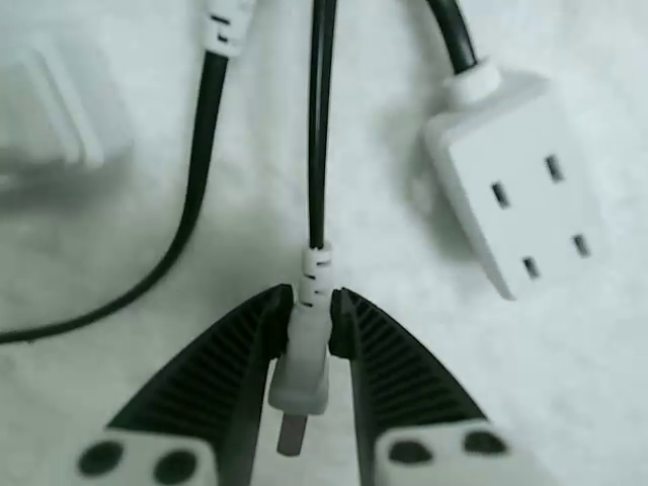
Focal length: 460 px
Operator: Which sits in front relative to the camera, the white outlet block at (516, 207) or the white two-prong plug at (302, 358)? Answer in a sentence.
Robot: Checking the white outlet block at (516, 207) against the white two-prong plug at (302, 358), the one with less depth is the white outlet block.
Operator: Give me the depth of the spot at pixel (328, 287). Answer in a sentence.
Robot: The z-distance from the camera to the spot at pixel (328, 287) is 122 mm.
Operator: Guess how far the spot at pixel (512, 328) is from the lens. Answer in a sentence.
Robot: The camera sees the spot at pixel (512, 328) at a depth of 146 mm.
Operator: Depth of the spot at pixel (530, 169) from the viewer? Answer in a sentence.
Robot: In this image, the depth of the spot at pixel (530, 169) is roughly 98 mm.
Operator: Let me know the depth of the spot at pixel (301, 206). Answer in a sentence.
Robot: Relative to the camera, the spot at pixel (301, 206) sits at a depth of 125 mm.
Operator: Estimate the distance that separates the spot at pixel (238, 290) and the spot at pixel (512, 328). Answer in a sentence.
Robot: Measured point to point, the spot at pixel (238, 290) and the spot at pixel (512, 328) are 87 mm apart.
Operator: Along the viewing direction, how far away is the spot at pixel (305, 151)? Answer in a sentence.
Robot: The picture puts the spot at pixel (305, 151) at a depth of 117 mm.
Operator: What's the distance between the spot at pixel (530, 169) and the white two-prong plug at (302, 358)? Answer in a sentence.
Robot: In the real scene, the spot at pixel (530, 169) and the white two-prong plug at (302, 358) are separated by 73 mm, point to point.
